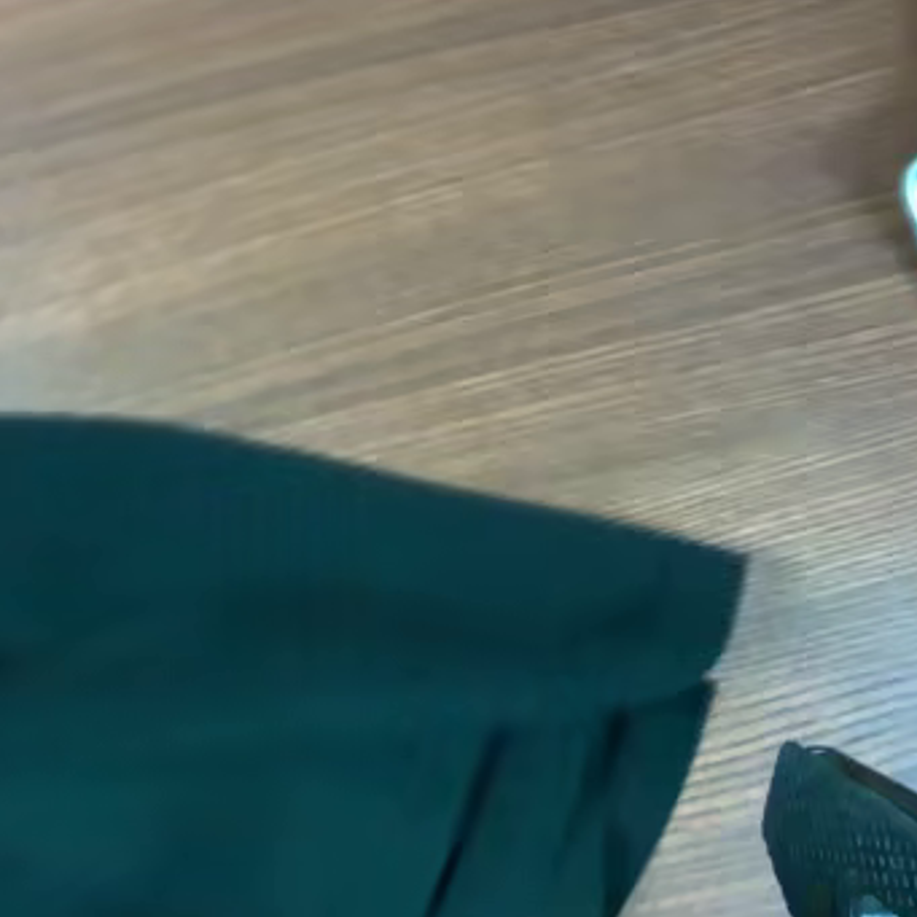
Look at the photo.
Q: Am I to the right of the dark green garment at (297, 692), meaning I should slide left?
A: yes
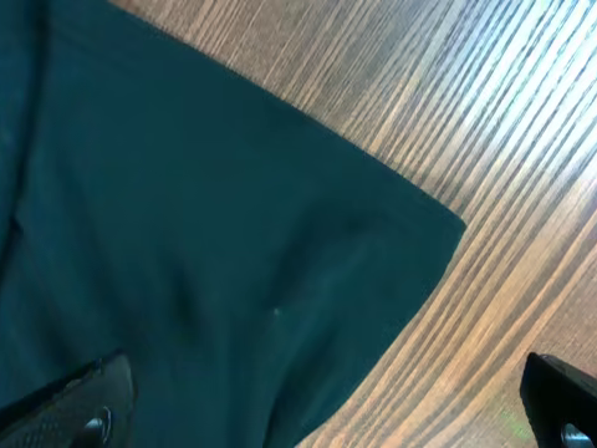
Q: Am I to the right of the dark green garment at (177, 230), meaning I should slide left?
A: yes
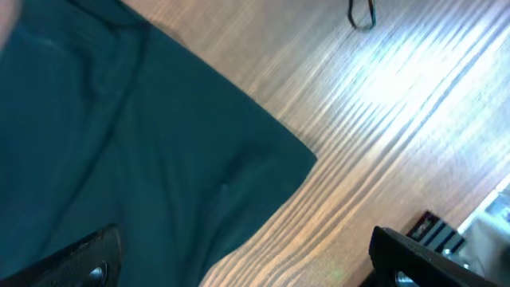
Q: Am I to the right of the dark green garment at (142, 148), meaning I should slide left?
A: yes
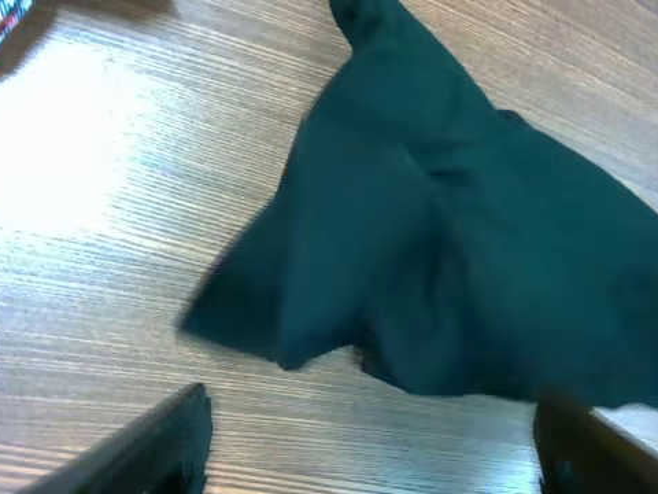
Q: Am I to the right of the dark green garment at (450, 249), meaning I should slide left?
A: no
